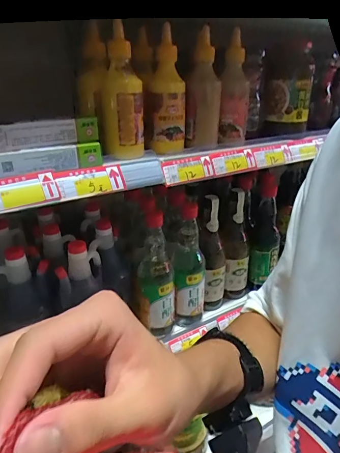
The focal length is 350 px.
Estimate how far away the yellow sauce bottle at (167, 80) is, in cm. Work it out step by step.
Edges: (167, 21), (166, 154)
Actual span ≈ 19.8 cm
Span in the image = √((167 − 166)² + (154 − 21)²) = 133 px
Depth = focal length × actual span ÷ span in the image = 350 × 19.8 ÷ 133 = 52.1 cm
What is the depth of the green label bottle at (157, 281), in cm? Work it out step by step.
Edges: (155, 210), (155, 336)
Actual span ≈ 22.6 cm
Span in the image = 336 − 210 = 126 px
Depth = focal length × actual span ÷ span in the image = 350 × 22.6 ÷ 126 = 62.8 cm
